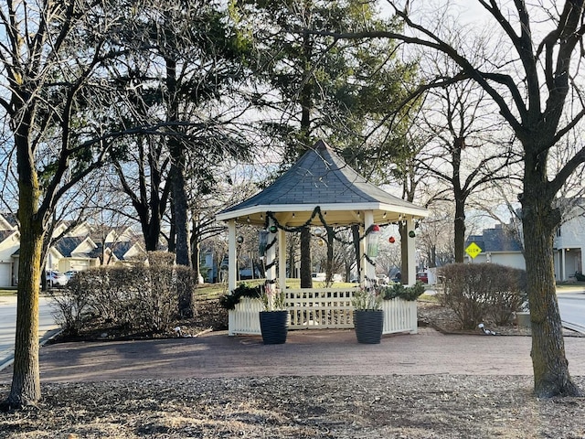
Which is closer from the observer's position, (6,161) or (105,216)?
(6,161)

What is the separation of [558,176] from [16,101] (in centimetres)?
622

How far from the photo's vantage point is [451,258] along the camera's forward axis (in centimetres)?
5922

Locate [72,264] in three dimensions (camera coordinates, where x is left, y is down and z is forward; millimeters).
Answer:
(22568, 4645, 59250)

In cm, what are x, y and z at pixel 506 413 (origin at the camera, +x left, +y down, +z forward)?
(-209, 190, 563)

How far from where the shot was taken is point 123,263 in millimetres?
13477

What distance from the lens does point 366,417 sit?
18.4 ft

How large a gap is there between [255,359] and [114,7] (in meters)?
5.72

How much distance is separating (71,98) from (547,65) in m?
5.48

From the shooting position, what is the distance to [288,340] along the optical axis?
11.9m

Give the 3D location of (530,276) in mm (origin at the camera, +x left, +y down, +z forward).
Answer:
(-2712, 651, 6574)

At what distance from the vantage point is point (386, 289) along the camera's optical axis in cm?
1230

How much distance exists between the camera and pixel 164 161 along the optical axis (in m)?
18.1

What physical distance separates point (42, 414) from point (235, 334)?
703 centimetres

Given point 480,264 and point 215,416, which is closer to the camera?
point 215,416

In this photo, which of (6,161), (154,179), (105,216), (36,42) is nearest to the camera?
(36,42)

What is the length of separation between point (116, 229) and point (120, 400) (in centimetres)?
3083

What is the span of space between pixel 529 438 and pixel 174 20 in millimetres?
6206

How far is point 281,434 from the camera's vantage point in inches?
200

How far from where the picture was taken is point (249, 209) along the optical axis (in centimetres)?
1220

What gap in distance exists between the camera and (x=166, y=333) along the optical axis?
1300cm

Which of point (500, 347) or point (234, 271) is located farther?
point (234, 271)

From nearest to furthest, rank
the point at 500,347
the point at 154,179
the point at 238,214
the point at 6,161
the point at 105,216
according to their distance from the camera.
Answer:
the point at 6,161 < the point at 500,347 < the point at 238,214 < the point at 154,179 < the point at 105,216
